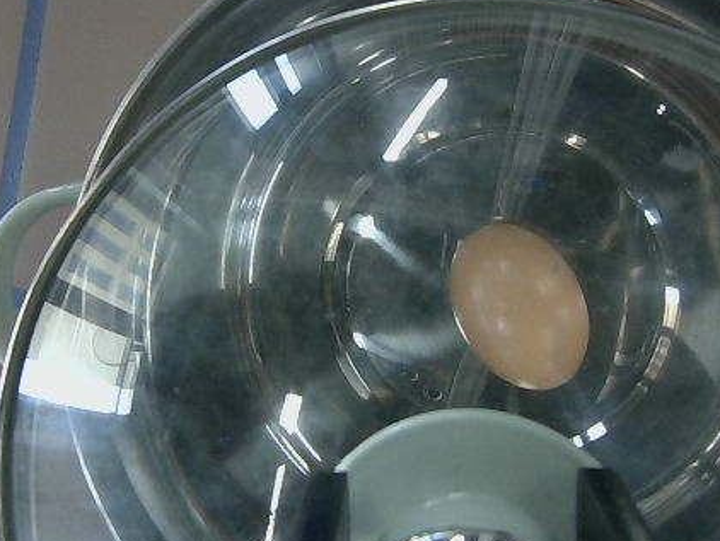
The point at column 40, row 456 and the point at column 476, row 186: which is further from the camera? Tell me briefly.
Answer: Probably the point at column 476, row 186.
I'm checking: the point at column 84, row 224 further than 10cm from the camera?
Answer: Yes.
I need to know which of the point at column 48, row 459 and the point at column 461, row 270 is farther from the camera. Answer in a sentence.
Answer: The point at column 461, row 270 is more distant.
Find the real distance, not the image one, between the point at column 67, row 191 and the point at column 461, row 270. I need it in cm. Tell me briefly.
Answer: 12.8cm or so.
